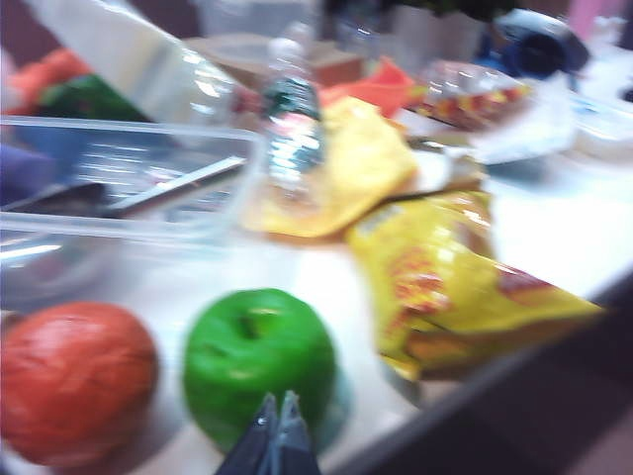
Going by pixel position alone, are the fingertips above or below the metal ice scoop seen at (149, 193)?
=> below
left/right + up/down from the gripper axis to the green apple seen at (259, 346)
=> left 0.021 m and down 0.061 m
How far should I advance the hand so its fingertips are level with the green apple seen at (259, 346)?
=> 0.088 m
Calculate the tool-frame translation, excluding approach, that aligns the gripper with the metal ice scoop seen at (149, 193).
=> left 0.117 m and down 0.047 m
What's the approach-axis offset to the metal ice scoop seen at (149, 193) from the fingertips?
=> 0.229 m
